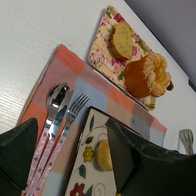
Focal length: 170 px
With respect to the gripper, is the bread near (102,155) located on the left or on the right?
right

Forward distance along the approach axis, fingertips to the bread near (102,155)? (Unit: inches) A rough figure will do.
2

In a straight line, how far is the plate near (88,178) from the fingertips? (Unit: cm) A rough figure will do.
25

